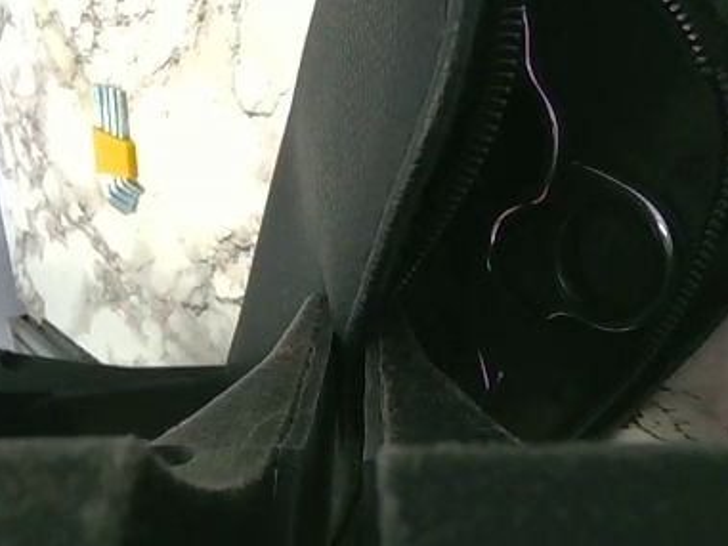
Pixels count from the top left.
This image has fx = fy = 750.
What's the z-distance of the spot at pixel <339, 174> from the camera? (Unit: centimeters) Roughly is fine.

Around 14 centimeters.

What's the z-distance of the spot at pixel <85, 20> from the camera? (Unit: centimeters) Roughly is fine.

Around 36 centimeters.

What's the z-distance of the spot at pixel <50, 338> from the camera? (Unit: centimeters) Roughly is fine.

Around 61 centimeters.

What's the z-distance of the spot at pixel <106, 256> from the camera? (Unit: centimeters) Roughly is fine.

Around 42 centimeters.

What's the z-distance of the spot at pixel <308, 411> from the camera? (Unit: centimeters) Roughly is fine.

Around 9 centimeters.

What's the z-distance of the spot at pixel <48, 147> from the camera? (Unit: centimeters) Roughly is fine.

Around 48 centimeters.

